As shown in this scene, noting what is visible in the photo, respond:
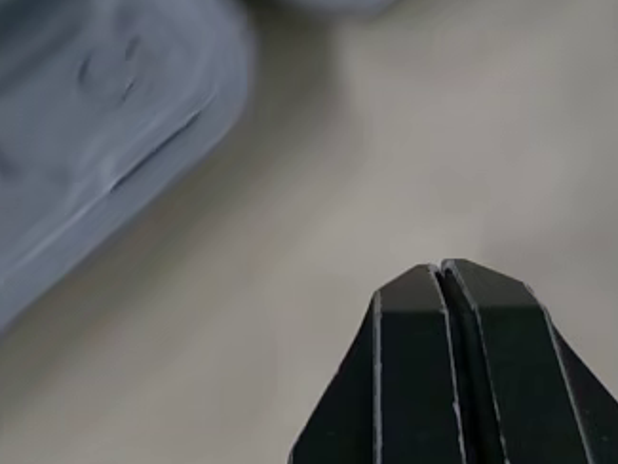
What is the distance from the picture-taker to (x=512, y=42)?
0.115 metres

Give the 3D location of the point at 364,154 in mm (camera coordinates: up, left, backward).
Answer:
(12, -8, -112)

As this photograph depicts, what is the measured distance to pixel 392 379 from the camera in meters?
0.066

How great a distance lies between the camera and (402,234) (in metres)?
0.112

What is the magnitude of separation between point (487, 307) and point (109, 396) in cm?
5.9

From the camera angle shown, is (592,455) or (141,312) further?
(141,312)

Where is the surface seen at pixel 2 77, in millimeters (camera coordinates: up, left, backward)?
(22, 42, -107)

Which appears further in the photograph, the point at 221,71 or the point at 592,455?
the point at 221,71

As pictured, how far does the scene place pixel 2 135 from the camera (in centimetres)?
10.6

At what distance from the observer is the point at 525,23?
0.379ft

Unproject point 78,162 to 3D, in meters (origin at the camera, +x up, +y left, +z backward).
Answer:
(0.010, 0.031, -0.105)

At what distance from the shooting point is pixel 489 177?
0.374 ft

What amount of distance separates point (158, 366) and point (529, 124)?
0.220ft

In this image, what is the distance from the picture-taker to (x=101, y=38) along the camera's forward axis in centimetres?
10.6

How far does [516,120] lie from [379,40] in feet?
0.081

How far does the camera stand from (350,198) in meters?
0.111

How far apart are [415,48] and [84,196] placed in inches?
2.09

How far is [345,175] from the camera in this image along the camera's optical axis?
0.365 ft

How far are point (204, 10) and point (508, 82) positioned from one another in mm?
47

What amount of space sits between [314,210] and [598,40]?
54 mm

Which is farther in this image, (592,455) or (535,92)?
(535,92)
